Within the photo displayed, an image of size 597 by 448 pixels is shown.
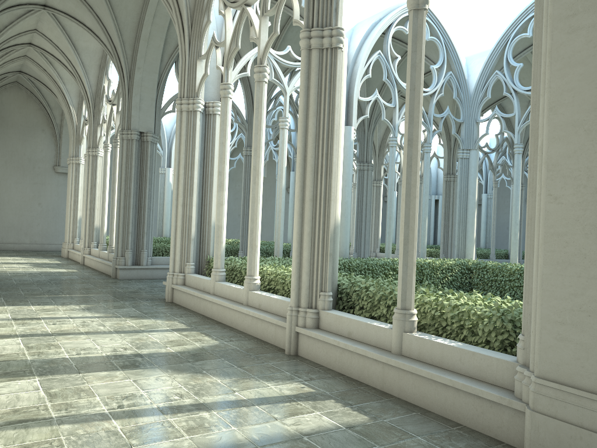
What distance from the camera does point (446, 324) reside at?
5.35m

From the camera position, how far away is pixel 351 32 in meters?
13.8

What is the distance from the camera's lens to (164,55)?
1438cm

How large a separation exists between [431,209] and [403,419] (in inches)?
1158

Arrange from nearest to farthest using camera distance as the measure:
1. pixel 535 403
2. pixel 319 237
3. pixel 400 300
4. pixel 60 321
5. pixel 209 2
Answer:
pixel 535 403 → pixel 400 300 → pixel 319 237 → pixel 60 321 → pixel 209 2

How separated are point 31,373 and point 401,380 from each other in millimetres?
3679

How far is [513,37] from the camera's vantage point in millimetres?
13867

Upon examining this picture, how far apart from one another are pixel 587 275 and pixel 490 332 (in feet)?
5.56

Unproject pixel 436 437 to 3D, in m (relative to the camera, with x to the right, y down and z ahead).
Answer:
(1.07, 1.65, 3.99)

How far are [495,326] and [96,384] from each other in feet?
12.4

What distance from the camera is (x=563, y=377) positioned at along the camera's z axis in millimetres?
3520

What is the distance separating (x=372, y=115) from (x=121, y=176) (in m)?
9.14

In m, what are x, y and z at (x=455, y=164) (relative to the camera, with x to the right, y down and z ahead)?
(6.47, -2.46, 21.29)

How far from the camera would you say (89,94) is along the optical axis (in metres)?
17.8

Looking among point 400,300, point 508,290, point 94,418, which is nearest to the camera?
point 94,418

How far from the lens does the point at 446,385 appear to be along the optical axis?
4445mm

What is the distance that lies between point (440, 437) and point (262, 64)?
19.6 feet

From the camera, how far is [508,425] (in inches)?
155

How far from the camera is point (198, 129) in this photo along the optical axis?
10.3 meters

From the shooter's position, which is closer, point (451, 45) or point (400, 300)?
point (400, 300)

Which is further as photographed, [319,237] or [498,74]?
[498,74]

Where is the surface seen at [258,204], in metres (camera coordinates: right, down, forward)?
(-0.62, -0.30, 7.97)

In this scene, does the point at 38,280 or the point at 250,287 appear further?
the point at 38,280
